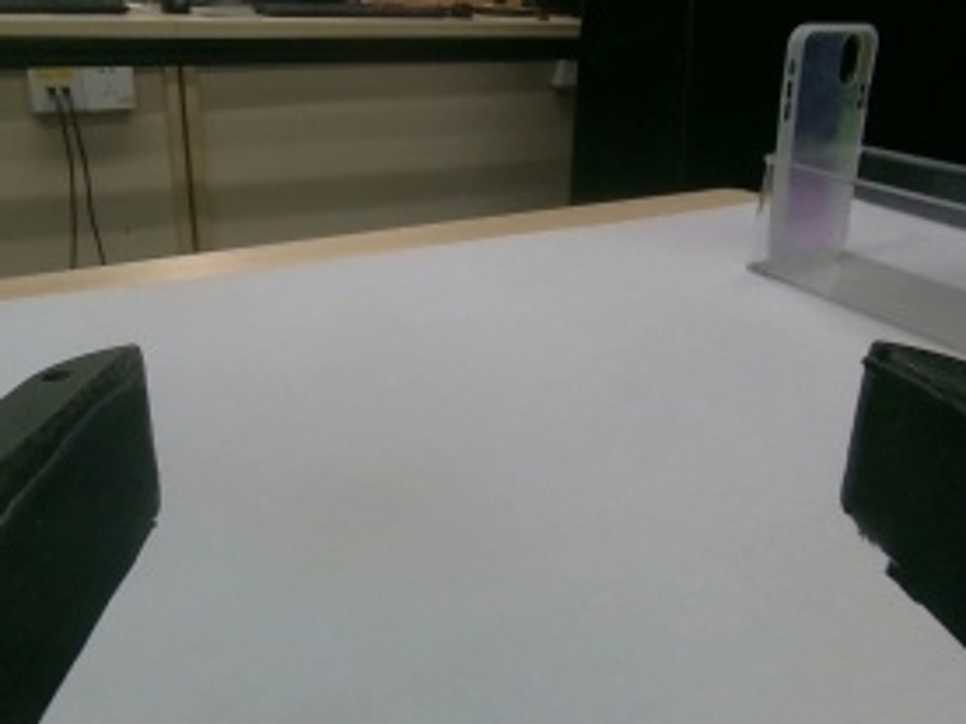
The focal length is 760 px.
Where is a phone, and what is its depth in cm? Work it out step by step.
Position in the image: (834, 47)
Endpoints: (802, 254), (834, 26)
Apparent size = √((834 − 802)² + (254 − 26)²) = 230 px
Actual size ≈ 13.9 cm
Depth = focal length × actual size / apparent size = 760 × 13.9 / 230 = 45.9 cm
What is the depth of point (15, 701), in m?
0.065
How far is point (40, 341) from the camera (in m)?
0.356
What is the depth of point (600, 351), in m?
0.375
